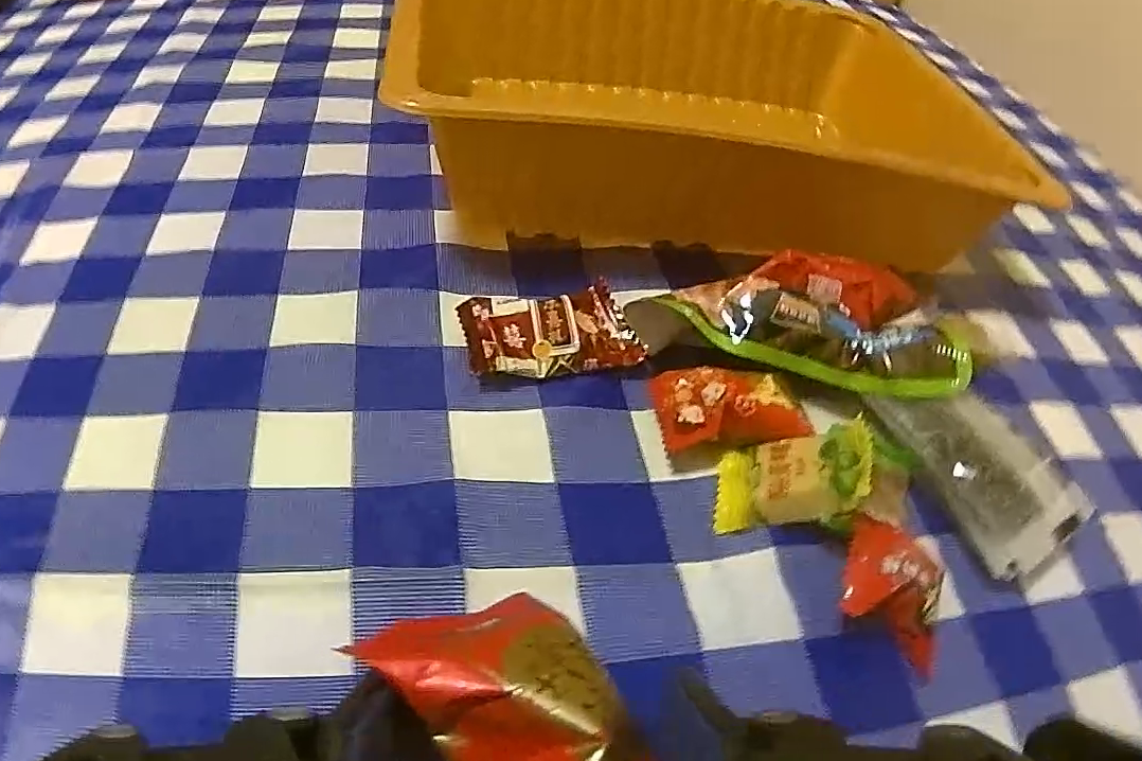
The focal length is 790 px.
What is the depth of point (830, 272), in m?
0.249
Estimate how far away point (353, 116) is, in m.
0.341
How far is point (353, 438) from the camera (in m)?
0.215
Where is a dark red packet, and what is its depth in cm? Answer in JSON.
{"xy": [534, 337], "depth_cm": 23.8}
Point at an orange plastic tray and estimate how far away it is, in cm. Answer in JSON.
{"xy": [592, 141], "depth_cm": 23.9}
